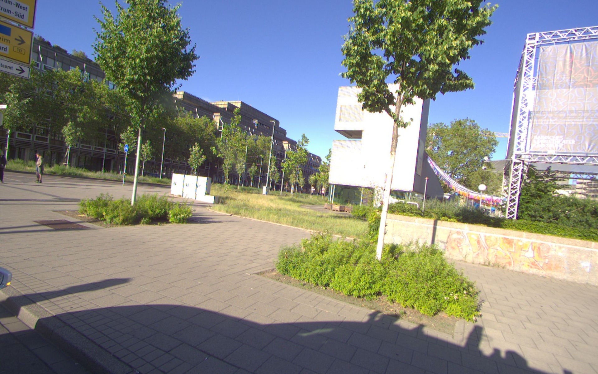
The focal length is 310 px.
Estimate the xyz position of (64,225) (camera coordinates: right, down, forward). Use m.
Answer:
(-5.26, 0.64, 6.84)

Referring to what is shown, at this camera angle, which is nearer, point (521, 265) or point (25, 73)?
point (521, 265)

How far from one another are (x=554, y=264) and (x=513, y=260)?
764 mm

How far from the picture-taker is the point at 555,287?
246 inches

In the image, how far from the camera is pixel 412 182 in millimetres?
31371

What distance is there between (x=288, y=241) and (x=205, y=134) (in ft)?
252

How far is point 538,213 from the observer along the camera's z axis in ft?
42.3

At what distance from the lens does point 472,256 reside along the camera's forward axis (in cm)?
785

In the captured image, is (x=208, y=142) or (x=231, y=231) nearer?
(x=231, y=231)

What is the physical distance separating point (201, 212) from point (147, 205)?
11.8 ft

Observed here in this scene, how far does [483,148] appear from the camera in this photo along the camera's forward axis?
6695 centimetres

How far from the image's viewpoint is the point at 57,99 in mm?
50588

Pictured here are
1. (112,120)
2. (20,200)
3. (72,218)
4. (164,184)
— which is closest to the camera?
(72,218)

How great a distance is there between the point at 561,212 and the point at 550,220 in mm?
528

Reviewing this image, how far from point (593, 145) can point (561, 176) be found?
16.7ft

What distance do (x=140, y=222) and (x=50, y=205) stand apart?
3740mm

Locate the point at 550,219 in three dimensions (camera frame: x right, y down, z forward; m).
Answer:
(10.63, 0.98, 13.07)

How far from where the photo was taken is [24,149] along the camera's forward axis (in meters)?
54.3

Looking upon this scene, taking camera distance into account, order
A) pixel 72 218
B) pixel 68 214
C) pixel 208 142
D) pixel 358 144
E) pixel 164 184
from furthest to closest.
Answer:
1. pixel 208 142
2. pixel 164 184
3. pixel 358 144
4. pixel 68 214
5. pixel 72 218

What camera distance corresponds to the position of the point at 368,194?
25.5m

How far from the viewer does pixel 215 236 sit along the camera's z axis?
24.3ft

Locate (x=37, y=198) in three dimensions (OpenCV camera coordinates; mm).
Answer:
(-9314, 123, 10882)

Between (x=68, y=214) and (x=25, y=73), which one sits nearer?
(x=68, y=214)
